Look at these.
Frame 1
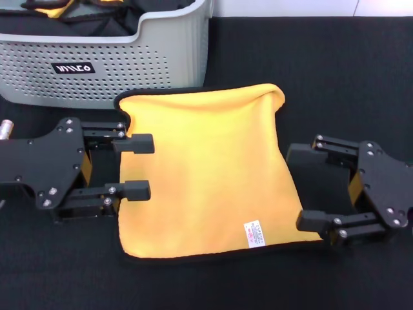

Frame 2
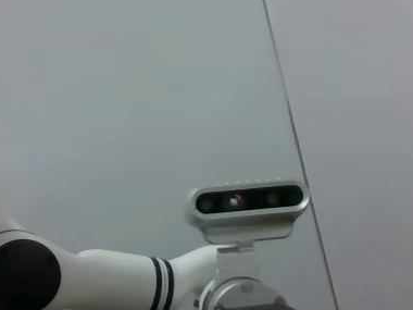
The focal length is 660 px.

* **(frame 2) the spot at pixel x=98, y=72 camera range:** 79.0 cm.
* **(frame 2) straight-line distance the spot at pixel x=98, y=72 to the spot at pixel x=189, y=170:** 16.1 cm.
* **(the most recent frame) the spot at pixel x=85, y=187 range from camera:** 77.3 cm.
